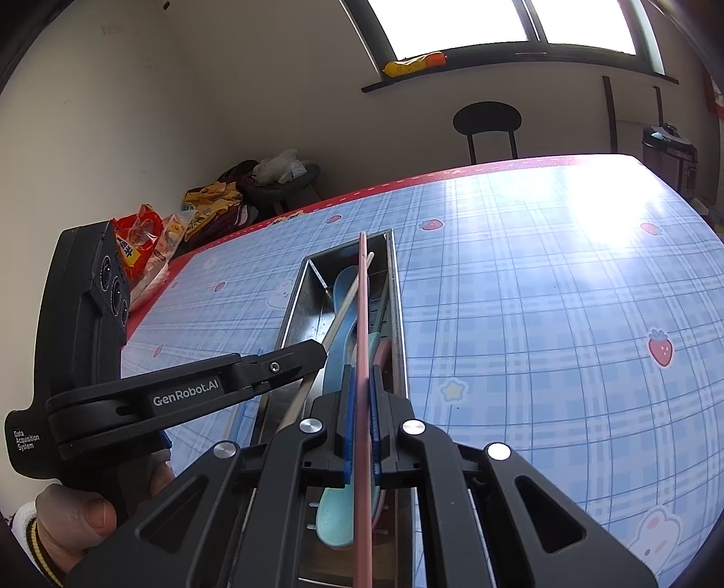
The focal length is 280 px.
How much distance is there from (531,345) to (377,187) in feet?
1.304

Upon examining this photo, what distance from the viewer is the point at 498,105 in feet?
2.149

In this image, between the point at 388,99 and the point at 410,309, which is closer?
the point at 410,309

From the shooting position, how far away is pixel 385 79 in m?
0.842

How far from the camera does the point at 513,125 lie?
2.230ft

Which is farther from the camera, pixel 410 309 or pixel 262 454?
pixel 410 309

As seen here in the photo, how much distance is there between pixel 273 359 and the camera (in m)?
0.133

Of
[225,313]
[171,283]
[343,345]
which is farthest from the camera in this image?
[171,283]

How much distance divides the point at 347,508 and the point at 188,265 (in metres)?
0.736

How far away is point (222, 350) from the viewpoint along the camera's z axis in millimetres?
298

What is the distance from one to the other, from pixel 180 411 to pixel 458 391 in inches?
6.01

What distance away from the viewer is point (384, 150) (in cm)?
105.4

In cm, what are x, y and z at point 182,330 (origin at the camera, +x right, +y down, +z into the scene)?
(-29.1, 4.8, 38.7)

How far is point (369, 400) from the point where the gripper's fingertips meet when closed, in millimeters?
22

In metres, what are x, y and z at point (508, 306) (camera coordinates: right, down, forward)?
(0.113, 0.004, 0.191)

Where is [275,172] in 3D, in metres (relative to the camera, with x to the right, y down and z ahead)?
(-0.340, -0.519, 1.001)

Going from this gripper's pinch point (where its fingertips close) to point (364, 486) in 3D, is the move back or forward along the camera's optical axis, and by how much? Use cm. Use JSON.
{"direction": "back", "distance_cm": 5.3}

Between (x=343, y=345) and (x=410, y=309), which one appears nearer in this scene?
(x=343, y=345)

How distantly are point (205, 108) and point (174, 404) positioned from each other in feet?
5.133

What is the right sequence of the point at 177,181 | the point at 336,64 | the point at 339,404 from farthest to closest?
the point at 177,181, the point at 336,64, the point at 339,404

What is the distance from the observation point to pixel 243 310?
34.5 centimetres

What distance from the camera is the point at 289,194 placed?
1033 mm

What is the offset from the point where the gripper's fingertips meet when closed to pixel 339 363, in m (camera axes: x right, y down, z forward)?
(-0.015, 0.006, 0.054)

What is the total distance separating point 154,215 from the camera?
69.2 cm

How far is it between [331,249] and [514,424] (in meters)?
0.220

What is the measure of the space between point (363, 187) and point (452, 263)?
1068 millimetres

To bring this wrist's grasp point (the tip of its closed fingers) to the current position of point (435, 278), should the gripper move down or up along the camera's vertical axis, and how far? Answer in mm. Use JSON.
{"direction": "up", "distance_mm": 57}
